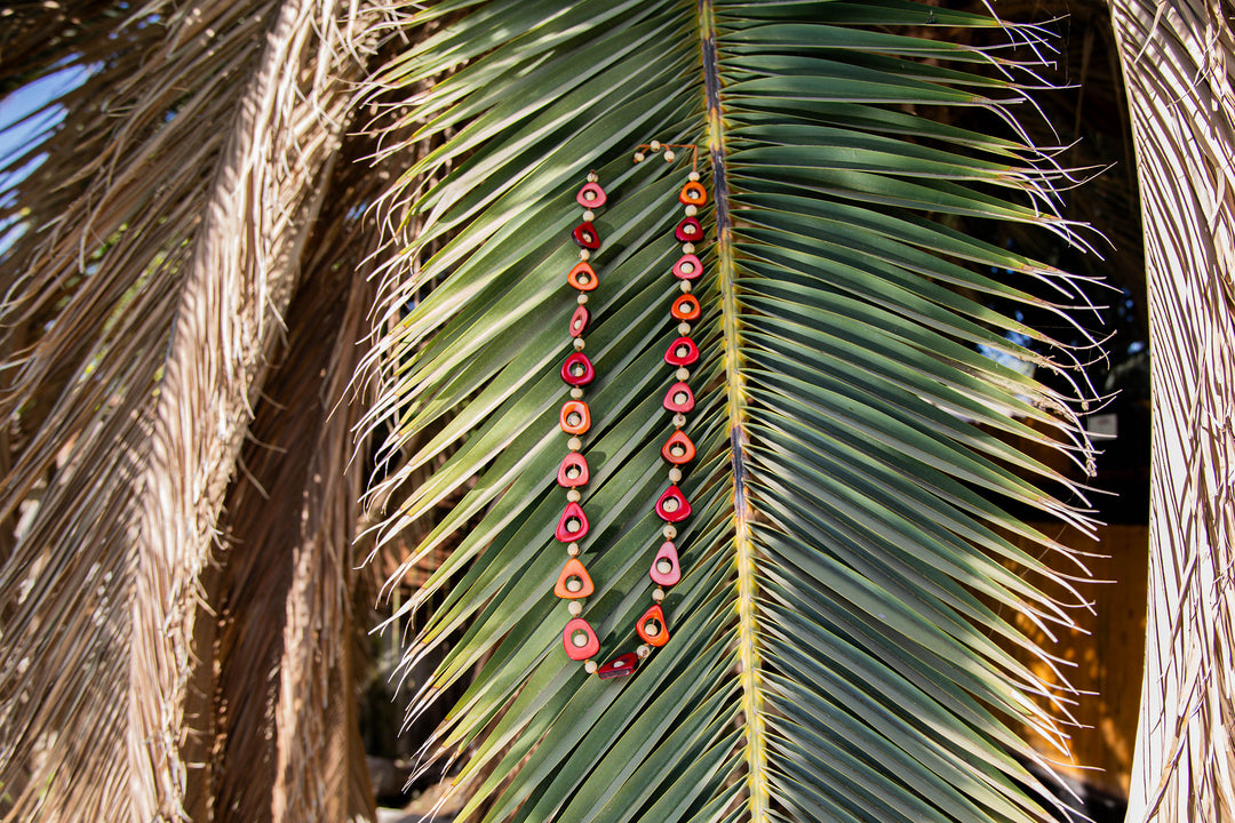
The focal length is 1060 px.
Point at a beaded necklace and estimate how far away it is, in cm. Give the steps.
Location: (580, 425)
Opposite edges: (605, 678), (653, 141)
Span in the image = √((653 - 605)² + (678 - 141)²) = 539 px
Real span ≈ 41.0 cm
Depth = focal length × real span / span in the image = 1060 × 41.0 / 539 = 80.6 cm
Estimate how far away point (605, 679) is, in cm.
78.8
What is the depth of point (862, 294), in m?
0.803
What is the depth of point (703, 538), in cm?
80.0
